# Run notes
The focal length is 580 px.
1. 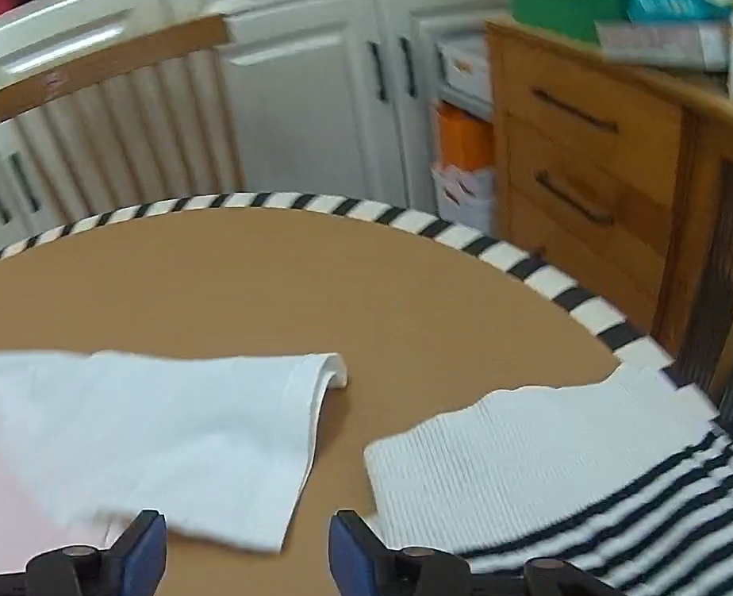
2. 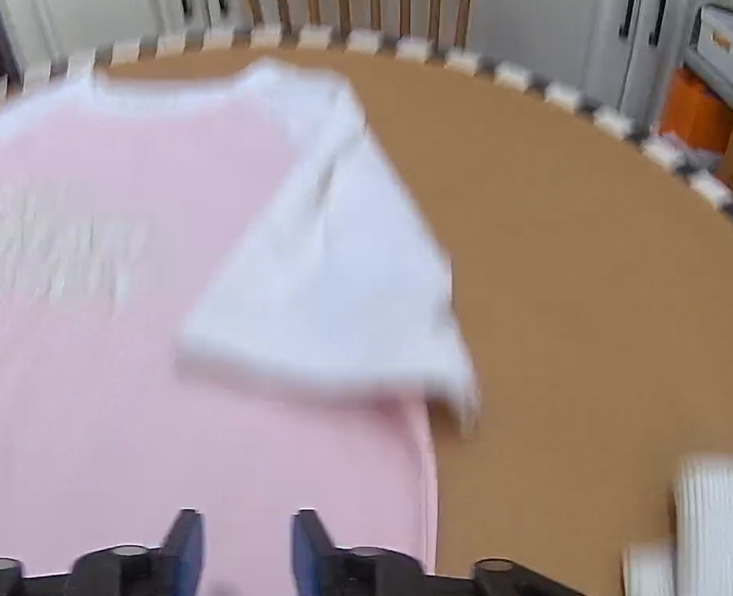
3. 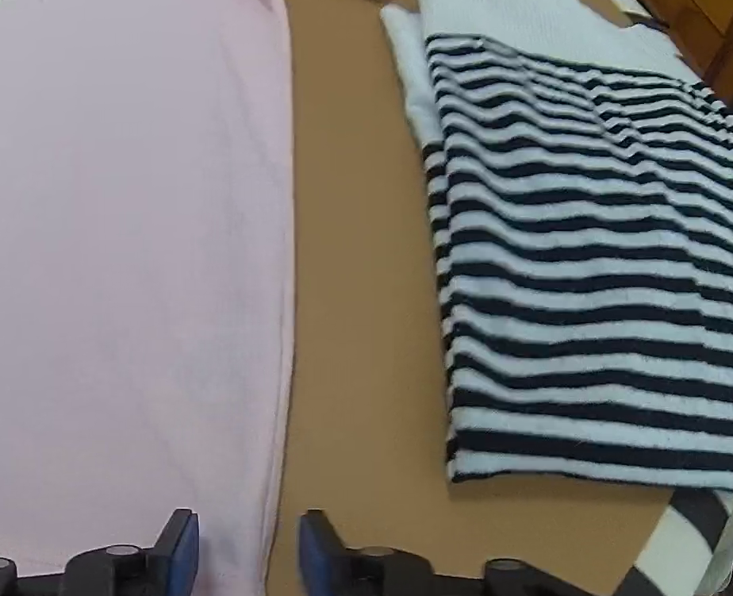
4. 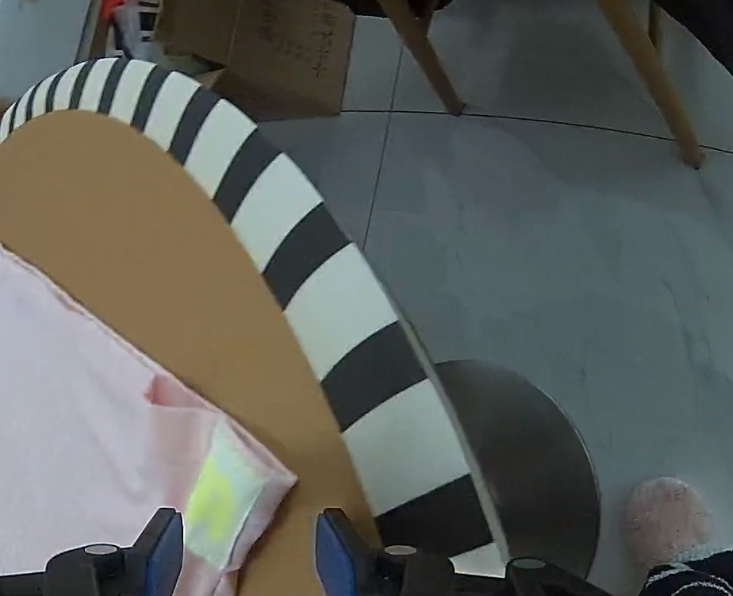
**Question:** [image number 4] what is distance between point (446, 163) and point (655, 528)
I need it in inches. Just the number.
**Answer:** 25.2

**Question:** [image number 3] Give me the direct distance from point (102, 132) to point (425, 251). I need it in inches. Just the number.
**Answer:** 5.7

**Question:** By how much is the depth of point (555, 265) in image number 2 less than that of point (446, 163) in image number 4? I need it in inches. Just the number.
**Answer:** 26.4

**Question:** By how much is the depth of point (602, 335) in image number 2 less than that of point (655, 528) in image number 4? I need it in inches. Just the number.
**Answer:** 14.9

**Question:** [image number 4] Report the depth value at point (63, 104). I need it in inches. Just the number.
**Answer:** 12.1

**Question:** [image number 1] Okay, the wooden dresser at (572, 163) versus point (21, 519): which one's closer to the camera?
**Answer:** point (21, 519)

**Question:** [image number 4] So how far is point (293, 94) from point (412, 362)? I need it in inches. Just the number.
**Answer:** 37.9

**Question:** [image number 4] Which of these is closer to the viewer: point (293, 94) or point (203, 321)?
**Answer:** point (203, 321)

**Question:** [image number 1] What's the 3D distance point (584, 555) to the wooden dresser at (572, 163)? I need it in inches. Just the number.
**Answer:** 29.0

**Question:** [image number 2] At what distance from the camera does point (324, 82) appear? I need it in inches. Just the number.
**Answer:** 15.8

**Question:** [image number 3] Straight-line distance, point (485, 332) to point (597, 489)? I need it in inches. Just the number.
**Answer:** 2.6

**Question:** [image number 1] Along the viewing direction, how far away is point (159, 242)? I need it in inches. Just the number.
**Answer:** 20.7

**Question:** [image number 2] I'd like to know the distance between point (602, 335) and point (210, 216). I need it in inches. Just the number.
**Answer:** 8.1

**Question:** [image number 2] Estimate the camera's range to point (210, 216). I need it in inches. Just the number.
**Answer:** 11.8

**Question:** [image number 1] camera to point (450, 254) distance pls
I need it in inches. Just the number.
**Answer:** 17.4

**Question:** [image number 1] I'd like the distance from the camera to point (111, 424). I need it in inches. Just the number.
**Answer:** 12.7

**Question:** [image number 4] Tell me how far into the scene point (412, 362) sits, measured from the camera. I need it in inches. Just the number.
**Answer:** 5.9

